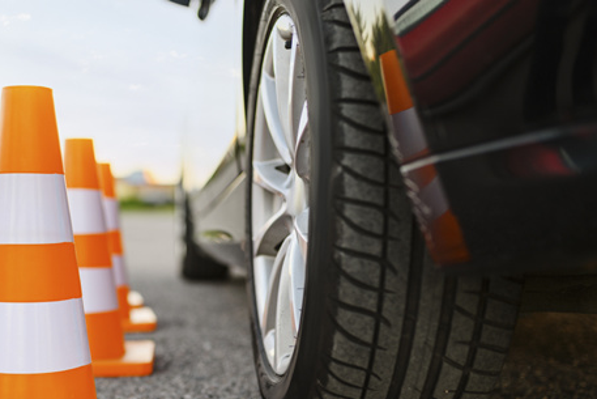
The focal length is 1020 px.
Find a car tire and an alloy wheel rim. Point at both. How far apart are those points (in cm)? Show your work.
Car tire: pixel (195, 254), depth ~ 342.7 cm
Alloy wheel rim: pixel (281, 194), depth ~ 143.3 cm
Gap in the image plane ~ 22.3 cm
Depth gap = 342.7 - 143.3 = 199.4 cm
Total distance = sqrt(gap in the image plane**2 + depth gap**2) = sqrt(22.3**2 + 199.4**2) = 200.6 cm
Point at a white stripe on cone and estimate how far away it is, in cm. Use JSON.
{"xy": [32, 336], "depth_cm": 130.2}
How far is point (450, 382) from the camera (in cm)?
120.4
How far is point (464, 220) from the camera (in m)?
0.994
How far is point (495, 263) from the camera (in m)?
0.995
